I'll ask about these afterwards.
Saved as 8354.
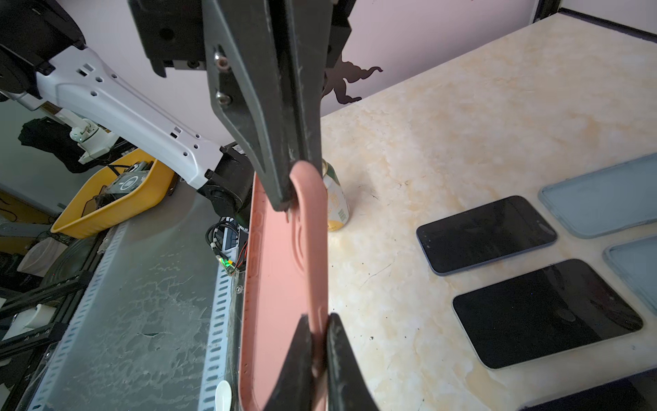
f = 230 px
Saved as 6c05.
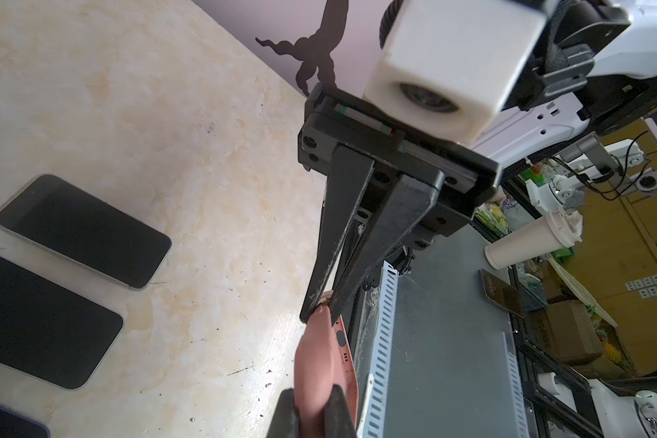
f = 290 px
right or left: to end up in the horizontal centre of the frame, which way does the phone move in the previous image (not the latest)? Left
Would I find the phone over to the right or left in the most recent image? Left
